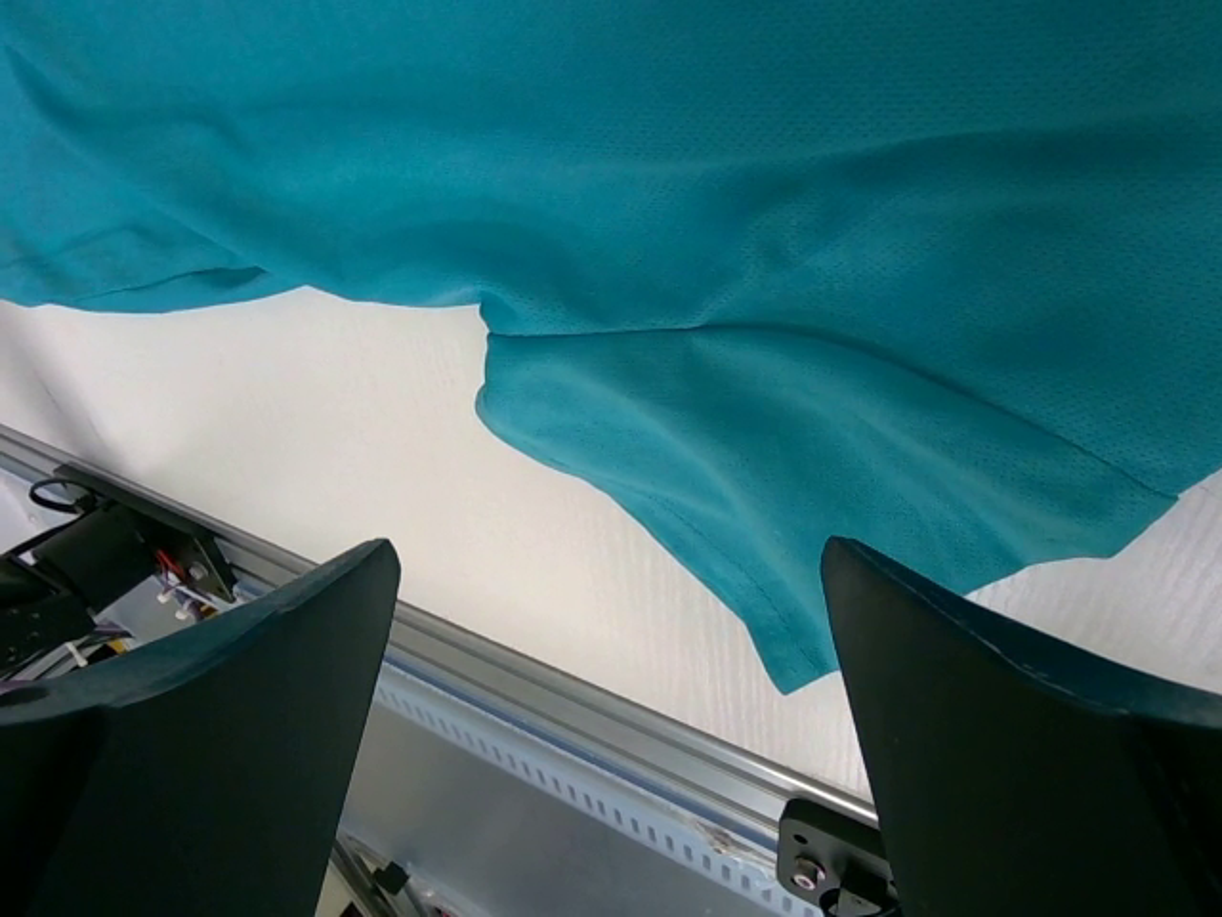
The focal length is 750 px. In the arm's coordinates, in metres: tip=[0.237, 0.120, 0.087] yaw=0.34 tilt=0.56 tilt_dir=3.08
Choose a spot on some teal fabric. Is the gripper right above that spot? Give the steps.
Teal fabric: at (863, 268)
Spot straight below the gripper: (711, 430)
Gap right in the image ≈ 0.026 m
Gap up in the image ≈ 0.045 m
Image right, in the arm's axes = (cos(yaw), sin(yaw)) = (cos(0.34), sin(0.34)) = (0.943, 0.333)
Image up, in the arm's axes = (-sin(yaw), cos(yaw)) = (-0.333, 0.943)
Move = gap right × image right + gap up × image up = 0.026 × (0.943, 0.333) + 0.045 × (-0.333, 0.943) = (0.010, 0.051) m
Target = tip + move = (0.237, 0.120) + (0.010, 0.051) = (0.247, 0.171) m
Length of the move = √(0.010² + 0.051²) = 0.052 m
Lined up (within 0.02 m)? 0.052 ≥ 0.02, so no
